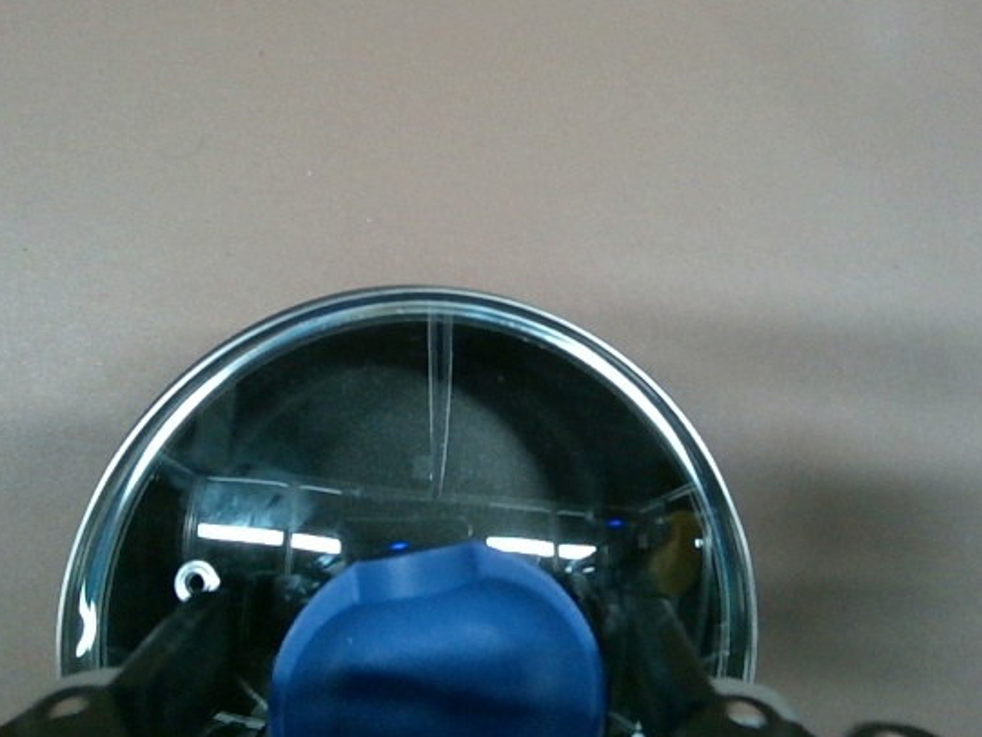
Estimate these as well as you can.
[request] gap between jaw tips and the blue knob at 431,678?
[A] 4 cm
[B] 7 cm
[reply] A
